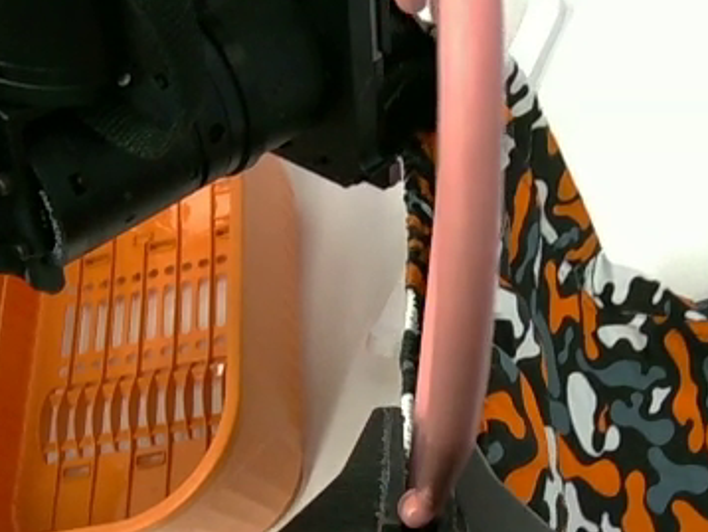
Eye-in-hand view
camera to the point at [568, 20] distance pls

about 0.714 m

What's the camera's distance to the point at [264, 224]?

about 0.552 m

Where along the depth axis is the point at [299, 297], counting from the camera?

about 0.653 m

